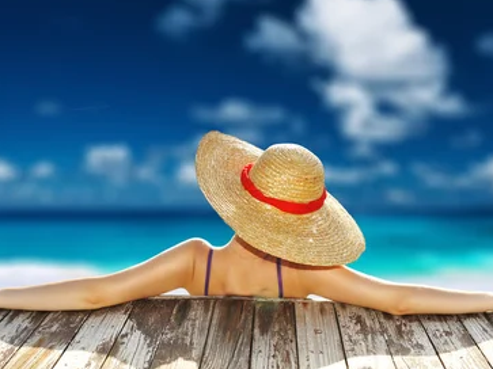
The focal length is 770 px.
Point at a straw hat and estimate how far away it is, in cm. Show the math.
Position in the image: (276, 200)
Edge pixels: (198, 145), (359, 255)
Size in pixels = √((359 − 198)² + (255 − 145)²) = 195 px
Real size ≈ 42.4 cm
Distance = focal length × real size ÷ size in pixels = 770 × 42.4 ÷ 195 = 167.4 cm
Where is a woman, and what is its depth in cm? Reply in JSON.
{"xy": [257, 255], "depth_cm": 187.0}
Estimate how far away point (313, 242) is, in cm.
167.4
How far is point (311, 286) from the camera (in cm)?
188.9
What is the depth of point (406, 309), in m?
1.845
